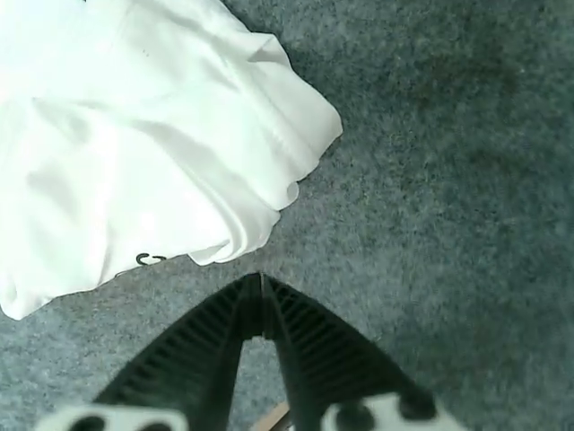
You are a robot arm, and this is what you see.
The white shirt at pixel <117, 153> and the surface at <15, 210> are 5.4 centimetres apart.
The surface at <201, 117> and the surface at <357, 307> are 13.7 centimetres apart.
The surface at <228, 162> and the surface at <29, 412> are 21.9 centimetres apart.
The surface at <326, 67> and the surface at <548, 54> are 10.8 centimetres apart.
